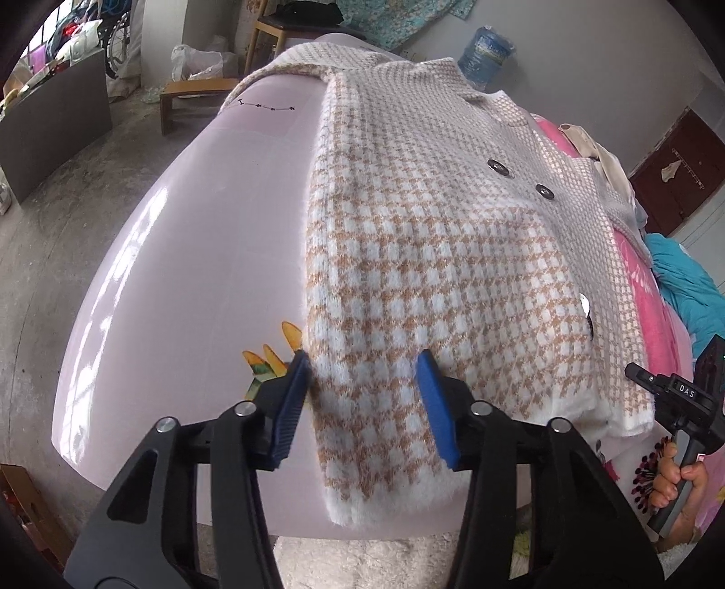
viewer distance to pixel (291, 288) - 5.2 in.
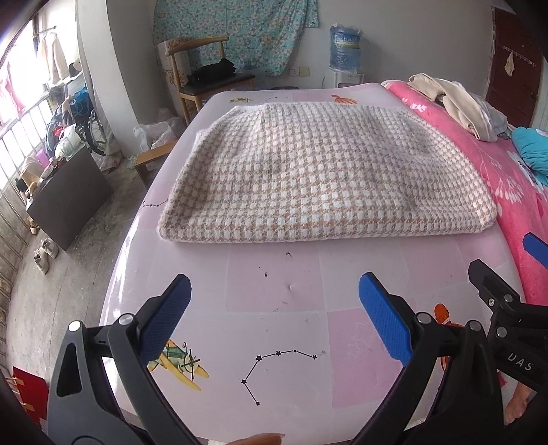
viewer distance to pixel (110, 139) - 46.7 in.
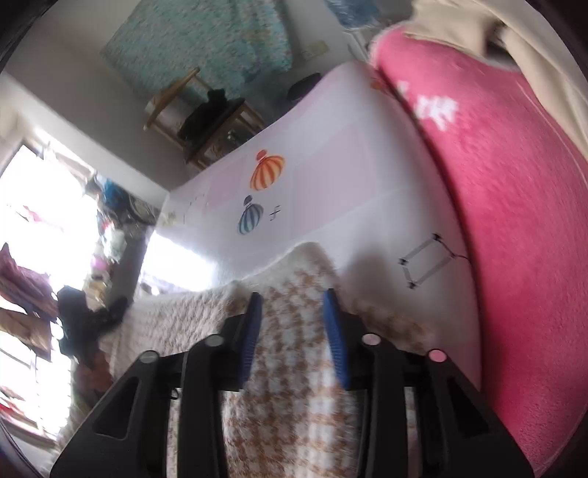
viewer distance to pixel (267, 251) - 8.7 in.
